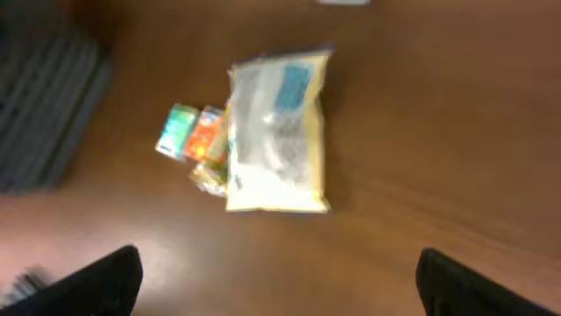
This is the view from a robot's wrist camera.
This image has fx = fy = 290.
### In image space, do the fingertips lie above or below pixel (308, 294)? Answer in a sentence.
The fingertips appear above pixel (308, 294) in the frame.

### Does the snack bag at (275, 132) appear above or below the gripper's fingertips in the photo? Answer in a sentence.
In the photo, the snack bag at (275, 132) is above the gripper's fingertips.

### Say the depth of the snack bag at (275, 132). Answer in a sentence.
It's about 348 mm away.

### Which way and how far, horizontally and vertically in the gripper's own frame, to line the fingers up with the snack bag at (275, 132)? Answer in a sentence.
Move 5 mm left and 46 mm down.

